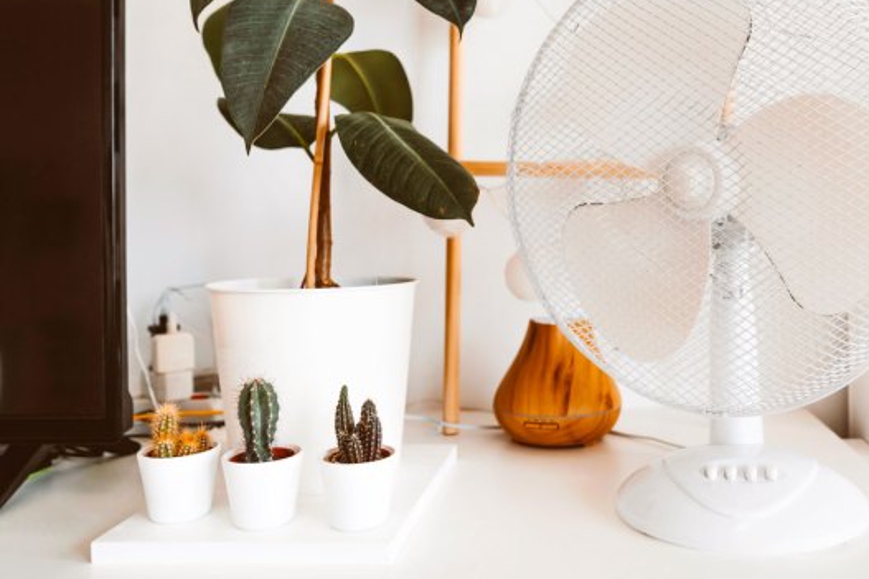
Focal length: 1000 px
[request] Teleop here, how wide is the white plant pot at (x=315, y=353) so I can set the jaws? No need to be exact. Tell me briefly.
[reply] I'd estimate 18 cm.
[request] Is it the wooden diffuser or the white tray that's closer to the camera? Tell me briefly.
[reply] That would be the white tray.
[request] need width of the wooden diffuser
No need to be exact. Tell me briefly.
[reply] 13 cm
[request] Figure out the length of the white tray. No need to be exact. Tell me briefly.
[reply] close to 28 cm
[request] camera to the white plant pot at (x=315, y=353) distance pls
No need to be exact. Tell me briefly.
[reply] Its depth is about 90 cm.
